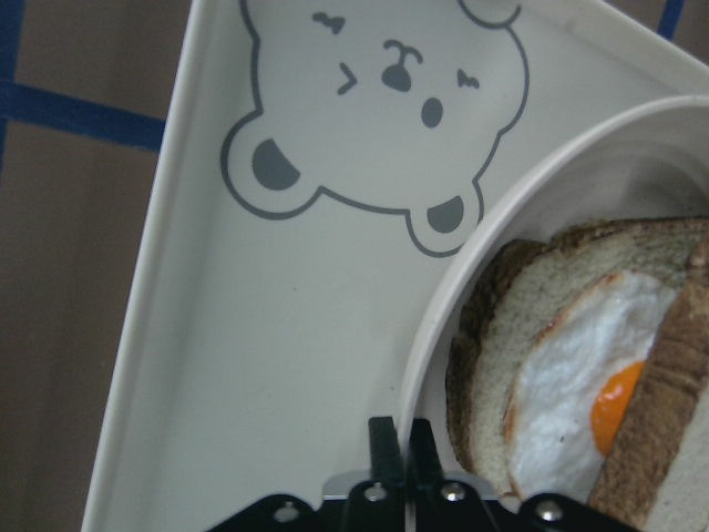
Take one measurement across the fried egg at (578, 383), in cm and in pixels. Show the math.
True span ≈ 3.4 cm
Opposite edges: (526, 361), (626, 404)
Span in pixels = √((626 - 526)² + (404 - 361)²) = 109 px
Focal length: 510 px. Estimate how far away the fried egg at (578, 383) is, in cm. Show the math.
Distance = focal length · true span / span in pixels = 510 · 3.4 / 109 = 15.9 cm
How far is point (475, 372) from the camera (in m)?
0.15
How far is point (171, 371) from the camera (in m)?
0.17
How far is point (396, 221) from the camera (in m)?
0.19
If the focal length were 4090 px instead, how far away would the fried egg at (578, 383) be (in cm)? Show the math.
Distance = focal length · true span / span in pixels = 4090 · 3.4 / 109 = 127.6 cm
